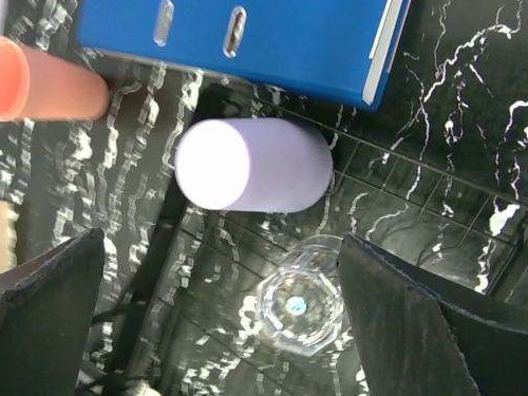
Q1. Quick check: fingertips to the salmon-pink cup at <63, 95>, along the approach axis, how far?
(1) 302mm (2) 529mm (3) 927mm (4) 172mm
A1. (1)

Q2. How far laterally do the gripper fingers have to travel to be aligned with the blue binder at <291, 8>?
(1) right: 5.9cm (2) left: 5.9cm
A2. (1)

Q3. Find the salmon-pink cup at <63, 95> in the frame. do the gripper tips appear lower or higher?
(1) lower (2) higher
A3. (1)

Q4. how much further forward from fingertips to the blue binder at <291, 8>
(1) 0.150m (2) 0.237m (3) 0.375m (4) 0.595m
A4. (2)

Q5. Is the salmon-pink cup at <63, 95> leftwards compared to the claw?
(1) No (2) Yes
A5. (2)

